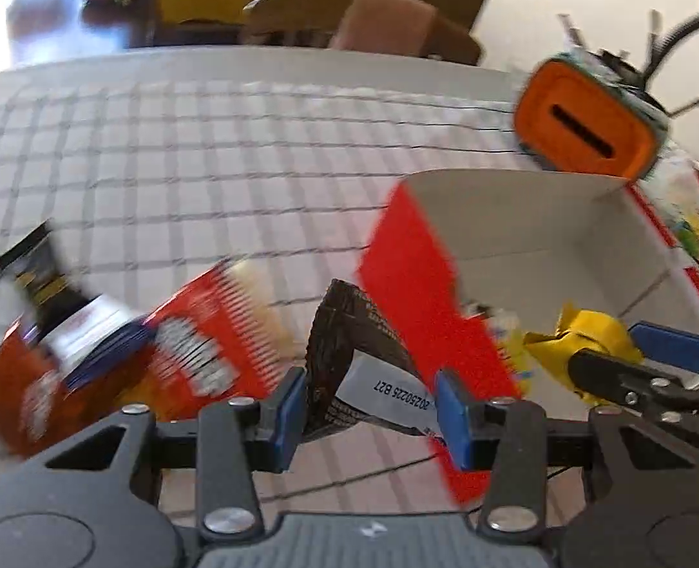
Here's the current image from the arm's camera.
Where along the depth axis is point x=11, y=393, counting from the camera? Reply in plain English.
It's about 0.227m away.
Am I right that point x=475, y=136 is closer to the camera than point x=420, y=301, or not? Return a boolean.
False
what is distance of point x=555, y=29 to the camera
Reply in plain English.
0.998m, roughly.
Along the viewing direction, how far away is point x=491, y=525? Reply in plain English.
Estimated at 0.059m.
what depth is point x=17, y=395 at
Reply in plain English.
Close to 0.228m.
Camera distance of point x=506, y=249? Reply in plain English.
0.465m from the camera.
